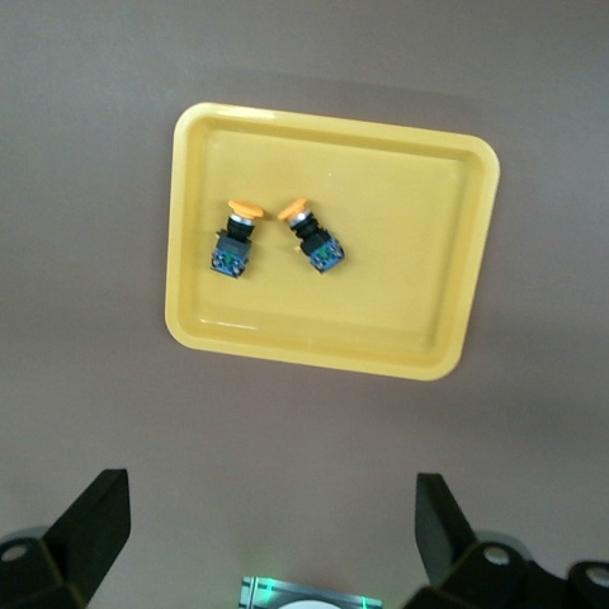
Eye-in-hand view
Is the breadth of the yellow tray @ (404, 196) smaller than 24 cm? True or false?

False.

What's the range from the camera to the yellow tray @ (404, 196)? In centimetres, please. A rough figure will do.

~53 cm.

